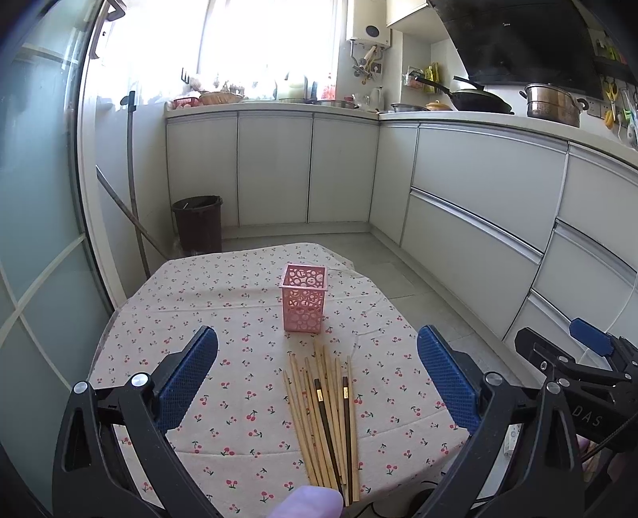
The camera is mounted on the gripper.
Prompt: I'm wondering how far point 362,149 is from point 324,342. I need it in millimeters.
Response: approximately 1224mm

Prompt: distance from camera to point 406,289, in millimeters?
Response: approximately 1056mm

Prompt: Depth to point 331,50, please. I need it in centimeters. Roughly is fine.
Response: approximately 143cm

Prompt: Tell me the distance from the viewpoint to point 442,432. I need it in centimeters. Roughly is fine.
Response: approximately 25cm

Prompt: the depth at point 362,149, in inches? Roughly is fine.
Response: approximately 52in

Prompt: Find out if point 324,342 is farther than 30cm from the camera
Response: yes

